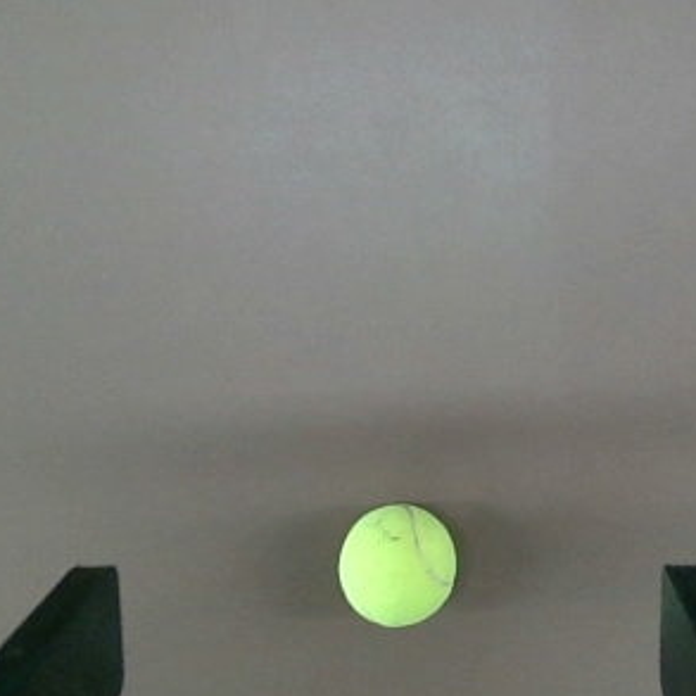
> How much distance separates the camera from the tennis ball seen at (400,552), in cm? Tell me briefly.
Along the camera's viewing axis, the tennis ball seen at (400,552) is 50.2 centimeters out.
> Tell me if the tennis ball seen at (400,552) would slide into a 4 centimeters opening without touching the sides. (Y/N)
N
